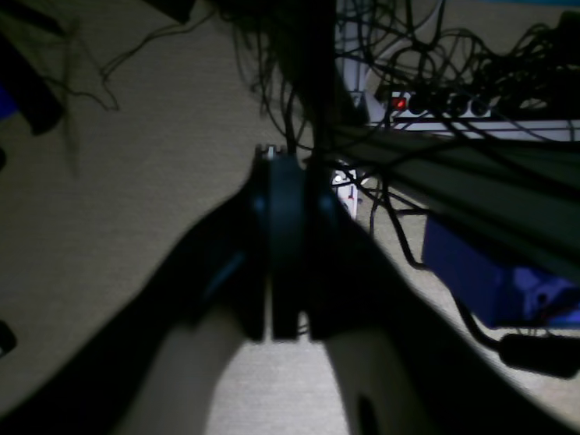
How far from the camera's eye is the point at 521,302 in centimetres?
23.4

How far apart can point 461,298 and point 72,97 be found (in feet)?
2.719

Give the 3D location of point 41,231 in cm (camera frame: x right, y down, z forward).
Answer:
(-52.2, 2.9, 88.4)

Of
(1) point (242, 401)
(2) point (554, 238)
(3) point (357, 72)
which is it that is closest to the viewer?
(2) point (554, 238)

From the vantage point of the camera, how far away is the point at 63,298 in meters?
0.920

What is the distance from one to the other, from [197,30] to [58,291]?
0.623m

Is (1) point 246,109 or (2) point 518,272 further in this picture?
(1) point 246,109

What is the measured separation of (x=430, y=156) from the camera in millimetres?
367

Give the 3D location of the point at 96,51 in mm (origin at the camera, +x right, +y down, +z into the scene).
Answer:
(-374, -320, 819)

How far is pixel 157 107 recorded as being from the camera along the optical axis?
846 millimetres

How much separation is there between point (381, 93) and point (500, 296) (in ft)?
2.027

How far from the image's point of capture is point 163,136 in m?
0.858

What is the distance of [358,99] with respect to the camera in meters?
0.792

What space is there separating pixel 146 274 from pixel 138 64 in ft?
1.423

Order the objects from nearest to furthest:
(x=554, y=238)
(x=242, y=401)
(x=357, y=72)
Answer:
(x=554, y=238), (x=357, y=72), (x=242, y=401)

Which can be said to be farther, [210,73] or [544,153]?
[210,73]

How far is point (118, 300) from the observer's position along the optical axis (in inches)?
36.56

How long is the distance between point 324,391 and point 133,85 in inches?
33.57

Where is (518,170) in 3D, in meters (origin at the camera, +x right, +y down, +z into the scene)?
(0.133, -0.027, 0.246)

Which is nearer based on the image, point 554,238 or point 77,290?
point 554,238

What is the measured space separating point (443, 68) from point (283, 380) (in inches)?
31.97

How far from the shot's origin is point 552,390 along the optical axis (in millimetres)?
1088

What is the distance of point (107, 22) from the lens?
81.1 centimetres
